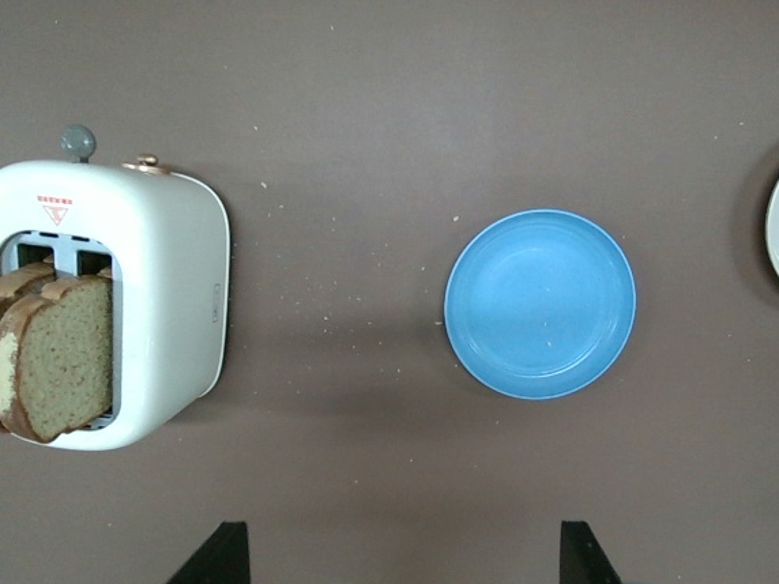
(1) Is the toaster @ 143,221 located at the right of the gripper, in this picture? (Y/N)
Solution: N
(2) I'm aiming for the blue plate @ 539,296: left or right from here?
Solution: Right, judging by the image.
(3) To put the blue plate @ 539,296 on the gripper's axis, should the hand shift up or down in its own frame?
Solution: To aim directly at the blue plate @ 539,296, the end effector must shift, in its own frame, up.
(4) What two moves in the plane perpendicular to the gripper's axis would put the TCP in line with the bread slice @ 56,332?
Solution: It's 0.249 m left and 0.045 m up in the gripper's frame.
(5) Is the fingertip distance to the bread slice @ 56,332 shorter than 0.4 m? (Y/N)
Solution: Y
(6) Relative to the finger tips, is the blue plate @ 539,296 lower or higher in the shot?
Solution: The blue plate @ 539,296 is higher in the shot.
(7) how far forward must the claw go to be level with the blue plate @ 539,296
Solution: 0.402 m or so.
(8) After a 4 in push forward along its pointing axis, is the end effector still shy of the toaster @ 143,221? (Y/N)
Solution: Y
